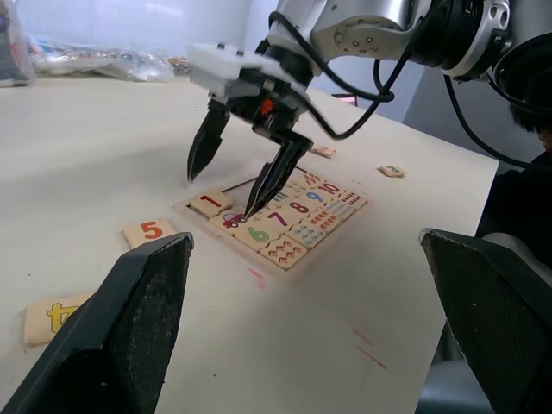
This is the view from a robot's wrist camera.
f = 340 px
[INFO] measured depth of the spot at pixel (476,346): 7.6 cm
[INFO] viewer distance to the spot at pixel (490,76): 28.0 cm
[INFO] the spot at pixel (452,294) distance from viewpoint: 8.6 cm
